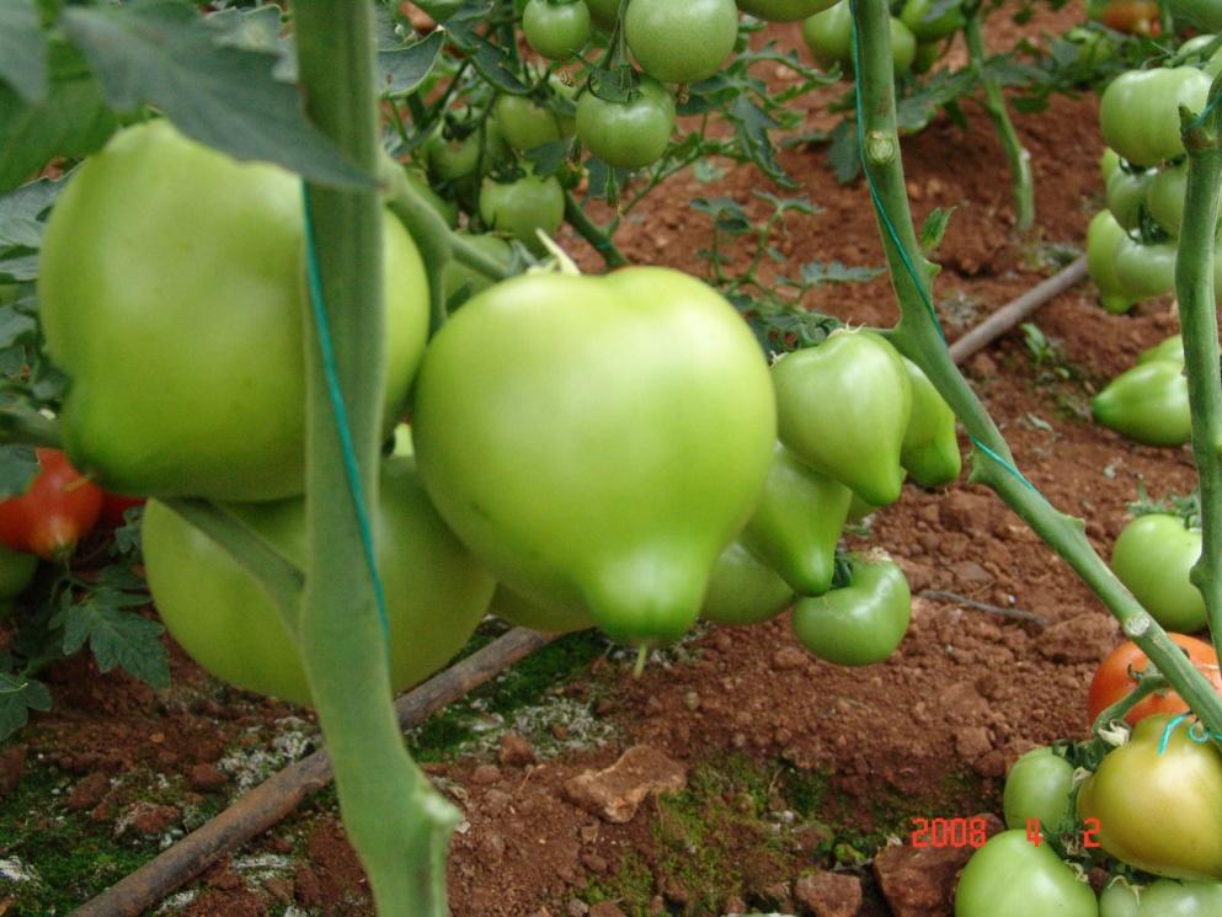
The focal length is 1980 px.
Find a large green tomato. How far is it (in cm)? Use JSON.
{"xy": [195, 320], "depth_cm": 38.2}
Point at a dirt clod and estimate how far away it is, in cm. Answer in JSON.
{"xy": [625, 783], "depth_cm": 81.0}
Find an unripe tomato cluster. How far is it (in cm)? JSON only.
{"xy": [502, 432], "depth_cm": 38.8}
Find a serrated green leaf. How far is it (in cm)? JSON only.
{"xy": [117, 635], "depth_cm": 73.5}
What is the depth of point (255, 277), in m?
0.384
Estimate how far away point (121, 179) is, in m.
0.390
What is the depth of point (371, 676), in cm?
39.8
